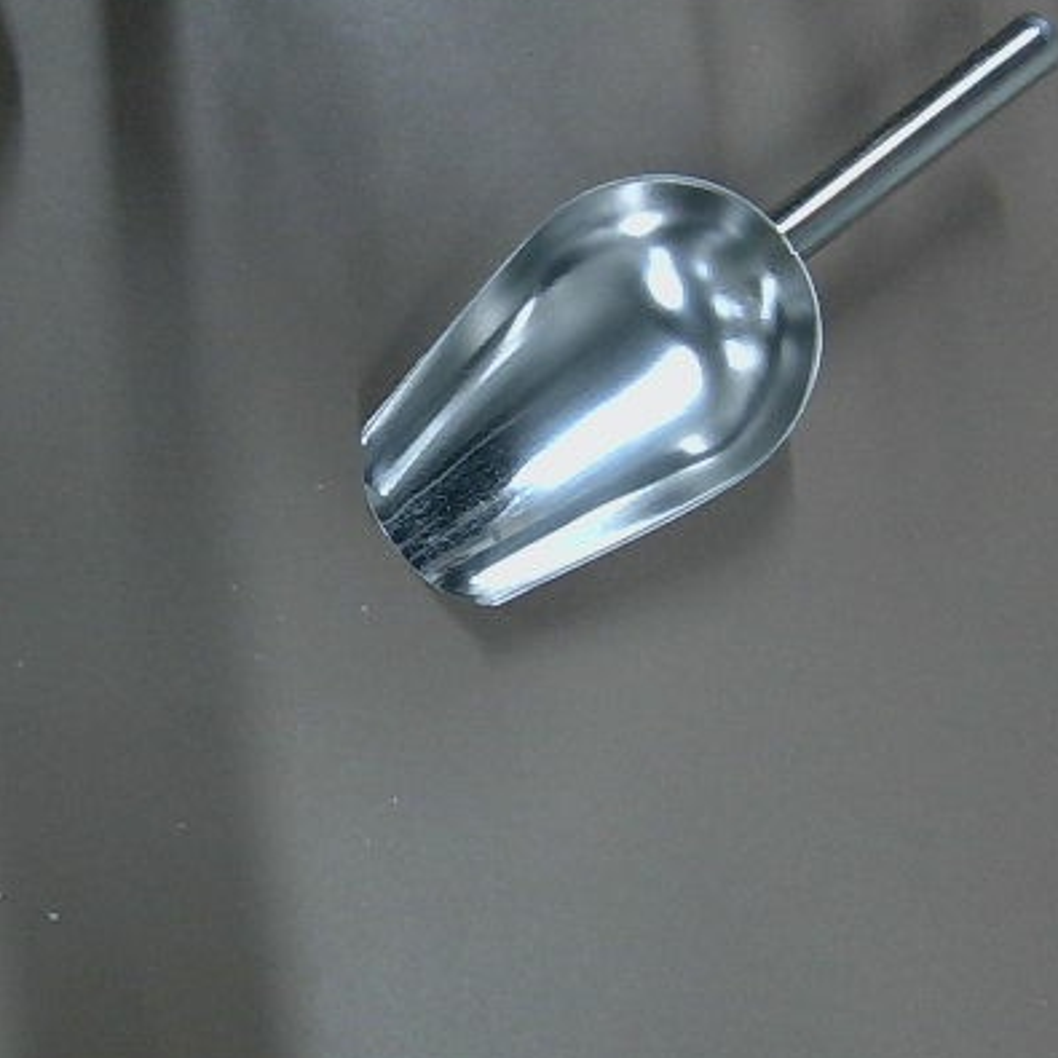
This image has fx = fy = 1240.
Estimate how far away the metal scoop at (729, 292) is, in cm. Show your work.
Actual span ≈ 8.4 cm
Edge pixels: (616, 179), (815, 378)
Span in the image = √((815 - 616)² + (378 - 179)²) = 281 px
Depth = focal length × actual span / span in the image = 1240 × 8.4 / 281 = 37.1 cm
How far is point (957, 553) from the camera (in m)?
0.40
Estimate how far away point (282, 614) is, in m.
0.41
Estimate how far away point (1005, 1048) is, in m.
0.40
